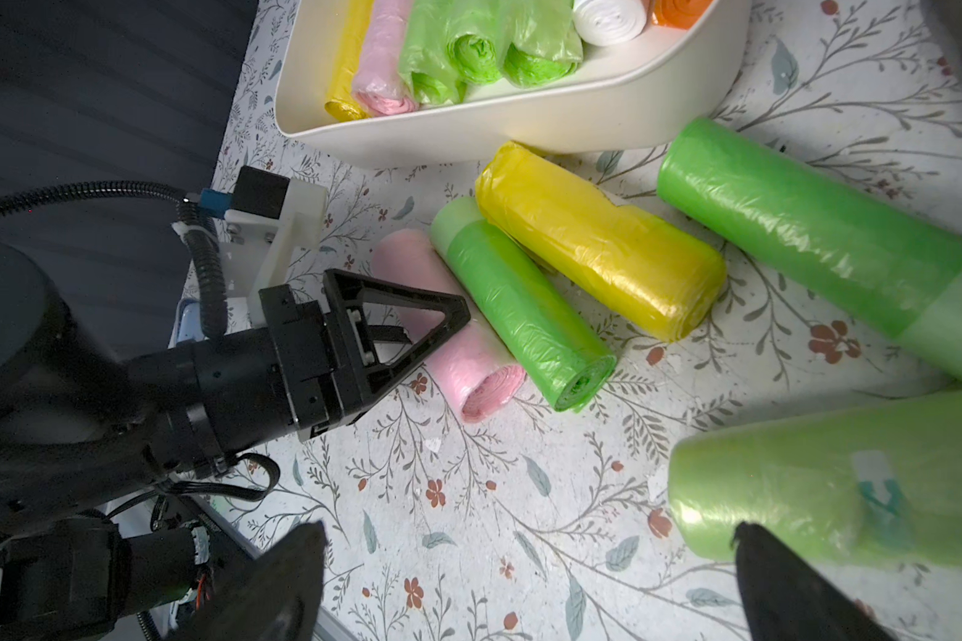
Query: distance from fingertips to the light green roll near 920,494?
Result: That's about 128 millimetres.
